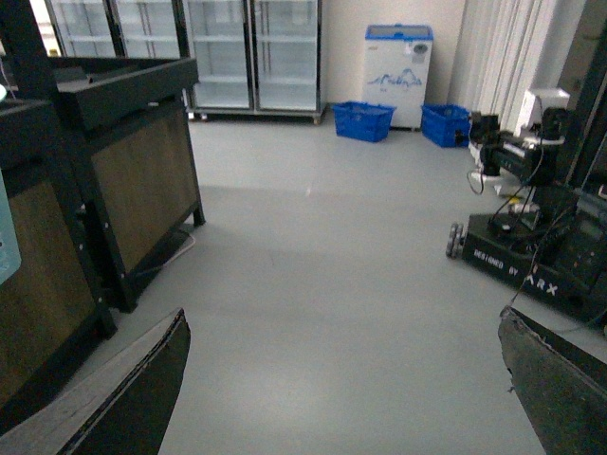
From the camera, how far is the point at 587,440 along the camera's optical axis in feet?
0.239

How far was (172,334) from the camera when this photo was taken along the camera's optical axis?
0.089m

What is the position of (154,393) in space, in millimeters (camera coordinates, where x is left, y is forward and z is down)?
(33, 82, 35)

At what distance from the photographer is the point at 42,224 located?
2.823ft

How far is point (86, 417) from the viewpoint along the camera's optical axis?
0.064 m

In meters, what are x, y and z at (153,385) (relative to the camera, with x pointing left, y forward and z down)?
(0.032, 0.081, 0.033)

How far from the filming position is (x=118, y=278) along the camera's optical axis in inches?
45.09

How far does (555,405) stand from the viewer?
0.080m

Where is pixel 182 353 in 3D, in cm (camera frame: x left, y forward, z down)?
(3.1, 9.5, 3.1)

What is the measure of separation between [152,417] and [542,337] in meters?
0.088

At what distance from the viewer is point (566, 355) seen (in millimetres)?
78

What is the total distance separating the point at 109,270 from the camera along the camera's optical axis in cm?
112.5

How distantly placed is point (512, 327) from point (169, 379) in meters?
0.085

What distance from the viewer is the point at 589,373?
73mm
